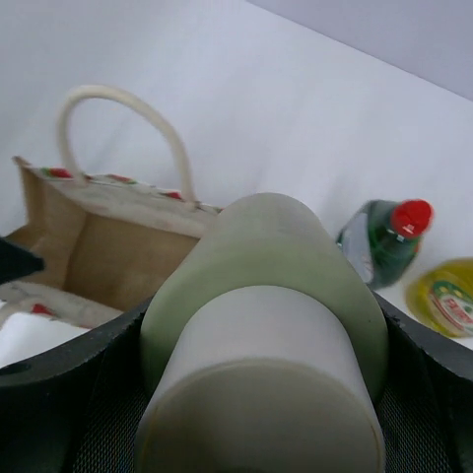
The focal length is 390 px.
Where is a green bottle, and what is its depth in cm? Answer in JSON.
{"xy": [383, 239], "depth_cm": 34.4}
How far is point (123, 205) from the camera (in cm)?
45.1
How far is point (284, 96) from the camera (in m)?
0.567
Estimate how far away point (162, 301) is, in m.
0.101
